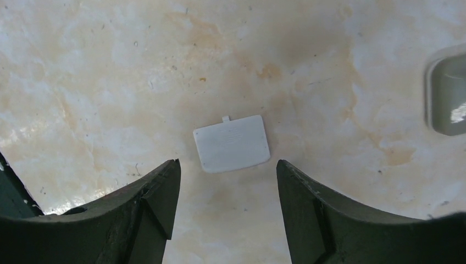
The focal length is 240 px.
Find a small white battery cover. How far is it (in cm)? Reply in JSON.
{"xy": [231, 143], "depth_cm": 17.0}
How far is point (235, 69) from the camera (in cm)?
15.7
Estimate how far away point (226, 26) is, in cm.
14.9
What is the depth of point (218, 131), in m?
0.167
